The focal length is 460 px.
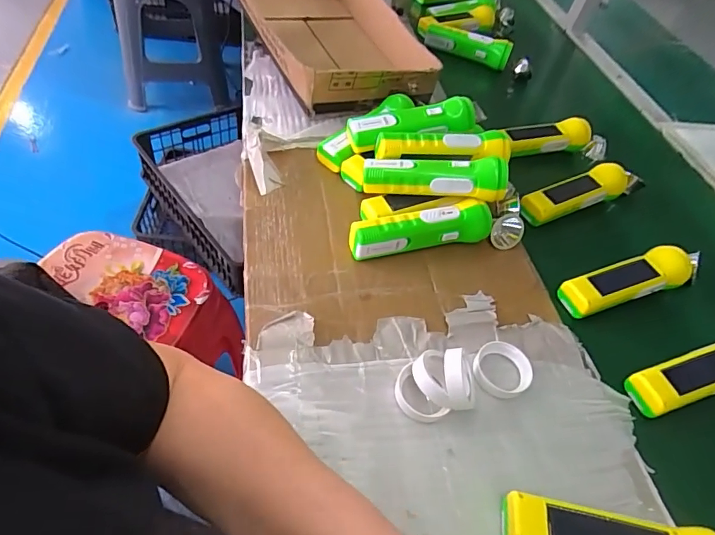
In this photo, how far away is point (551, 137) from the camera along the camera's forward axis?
61.9 cm

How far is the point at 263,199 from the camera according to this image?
53.9cm

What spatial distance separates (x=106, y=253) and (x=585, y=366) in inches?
27.11

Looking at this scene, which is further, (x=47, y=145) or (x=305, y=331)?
(x=47, y=145)

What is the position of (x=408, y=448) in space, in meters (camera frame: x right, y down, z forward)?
(0.043, 0.151, 0.383)

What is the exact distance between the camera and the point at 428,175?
49.7cm

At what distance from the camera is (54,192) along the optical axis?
1.801m

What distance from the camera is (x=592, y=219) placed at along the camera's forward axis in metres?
0.656

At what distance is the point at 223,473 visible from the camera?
0.840ft

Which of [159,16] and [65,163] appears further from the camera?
[65,163]

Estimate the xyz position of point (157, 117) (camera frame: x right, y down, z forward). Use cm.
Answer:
(-70.3, -52.7, 160.9)

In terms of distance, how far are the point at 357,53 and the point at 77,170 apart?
1409mm

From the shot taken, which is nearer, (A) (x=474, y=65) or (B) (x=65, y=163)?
(A) (x=474, y=65)

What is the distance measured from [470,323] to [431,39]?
0.535 m

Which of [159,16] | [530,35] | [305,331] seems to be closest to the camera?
[305,331]

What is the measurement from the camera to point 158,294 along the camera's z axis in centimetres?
70.4

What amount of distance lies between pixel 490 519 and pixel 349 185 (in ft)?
1.257

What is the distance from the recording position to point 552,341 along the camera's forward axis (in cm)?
46.0

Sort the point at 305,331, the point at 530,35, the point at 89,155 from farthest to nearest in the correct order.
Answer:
1. the point at 89,155
2. the point at 530,35
3. the point at 305,331

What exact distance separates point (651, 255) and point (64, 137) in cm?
191.4

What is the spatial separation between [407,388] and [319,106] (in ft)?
1.312

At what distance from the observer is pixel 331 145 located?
56.8cm

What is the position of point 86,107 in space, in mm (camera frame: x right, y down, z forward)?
(-964, -570, 1631)
